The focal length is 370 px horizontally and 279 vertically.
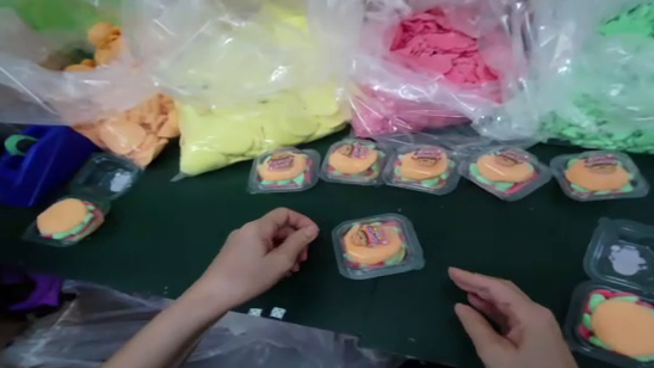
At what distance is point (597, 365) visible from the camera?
0.279 m

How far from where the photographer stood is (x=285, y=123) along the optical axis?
0.521m

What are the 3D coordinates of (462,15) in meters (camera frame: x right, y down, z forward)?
(0.178, -0.289, 0.496)

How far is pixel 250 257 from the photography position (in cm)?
32.2

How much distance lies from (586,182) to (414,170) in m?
0.188

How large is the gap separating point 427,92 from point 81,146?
0.503m

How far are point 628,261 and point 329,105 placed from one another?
432 mm

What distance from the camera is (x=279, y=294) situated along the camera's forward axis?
39.5 cm

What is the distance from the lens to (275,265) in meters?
0.324

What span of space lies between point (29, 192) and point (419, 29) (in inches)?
24.69

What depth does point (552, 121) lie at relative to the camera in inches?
17.42

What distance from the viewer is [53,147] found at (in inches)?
22.36

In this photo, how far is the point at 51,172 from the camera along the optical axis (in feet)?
1.856

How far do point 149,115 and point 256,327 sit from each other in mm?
587

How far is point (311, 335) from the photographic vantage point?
74.4 centimetres

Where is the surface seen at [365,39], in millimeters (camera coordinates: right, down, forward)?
(54, -252, 516)

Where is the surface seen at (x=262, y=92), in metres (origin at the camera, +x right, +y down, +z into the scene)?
(-0.085, -0.162, 0.533)

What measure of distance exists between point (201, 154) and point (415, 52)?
352 mm
